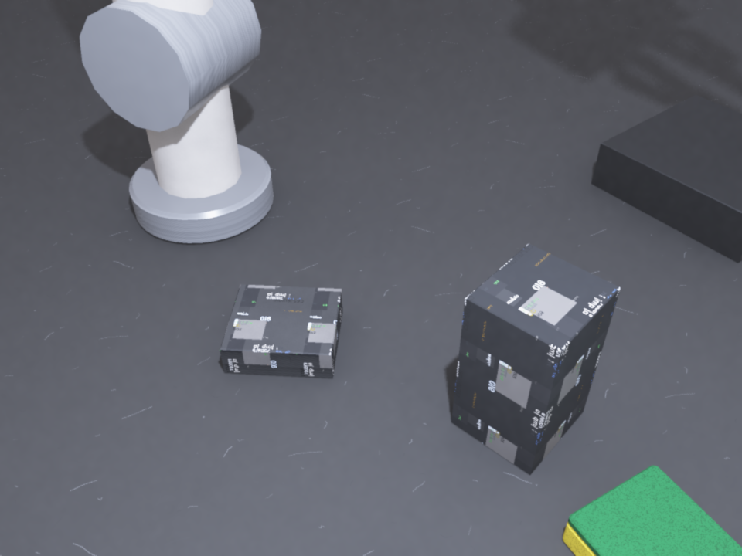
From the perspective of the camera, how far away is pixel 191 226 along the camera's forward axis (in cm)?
65.6

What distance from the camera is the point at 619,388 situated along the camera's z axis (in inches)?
21.22

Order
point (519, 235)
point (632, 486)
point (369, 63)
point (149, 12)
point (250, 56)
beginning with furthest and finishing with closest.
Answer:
point (369, 63), point (519, 235), point (250, 56), point (149, 12), point (632, 486)

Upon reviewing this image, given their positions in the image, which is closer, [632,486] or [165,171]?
[632,486]

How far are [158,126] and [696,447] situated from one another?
0.49m

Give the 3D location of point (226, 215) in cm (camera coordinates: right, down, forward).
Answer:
(-13.4, -5.8, 65.9)

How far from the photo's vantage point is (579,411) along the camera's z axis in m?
0.51

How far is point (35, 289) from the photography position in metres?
0.63

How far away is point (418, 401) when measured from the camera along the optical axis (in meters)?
0.53

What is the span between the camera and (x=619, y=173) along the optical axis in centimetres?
71.1

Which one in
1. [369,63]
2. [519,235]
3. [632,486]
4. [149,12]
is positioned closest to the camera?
[632,486]

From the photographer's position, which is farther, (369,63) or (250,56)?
(369,63)

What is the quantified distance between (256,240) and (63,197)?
0.22 metres

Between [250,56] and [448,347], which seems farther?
[250,56]

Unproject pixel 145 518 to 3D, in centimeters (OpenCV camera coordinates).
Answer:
(-14.5, 15.5, 46.0)

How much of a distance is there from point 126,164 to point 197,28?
0.856 feet

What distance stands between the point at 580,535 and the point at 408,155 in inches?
18.70

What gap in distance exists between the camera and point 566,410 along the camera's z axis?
47.8cm

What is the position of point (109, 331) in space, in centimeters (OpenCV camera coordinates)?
(-21.6, 4.4, 58.7)

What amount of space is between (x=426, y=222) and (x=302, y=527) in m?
0.34

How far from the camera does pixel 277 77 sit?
93.9cm

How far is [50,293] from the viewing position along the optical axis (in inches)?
24.51

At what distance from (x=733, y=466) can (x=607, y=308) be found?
158 mm
